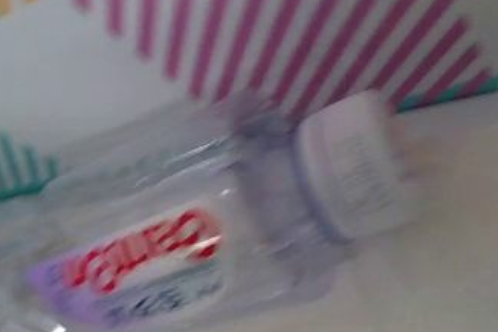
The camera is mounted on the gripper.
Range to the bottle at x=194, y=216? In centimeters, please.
13.4 centimeters
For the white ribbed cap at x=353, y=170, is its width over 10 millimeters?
Yes
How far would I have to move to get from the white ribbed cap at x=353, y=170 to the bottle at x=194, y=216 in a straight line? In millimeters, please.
36 millimeters
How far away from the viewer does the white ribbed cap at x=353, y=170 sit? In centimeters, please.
13.2 centimeters
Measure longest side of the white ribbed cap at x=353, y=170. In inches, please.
1.2 inches
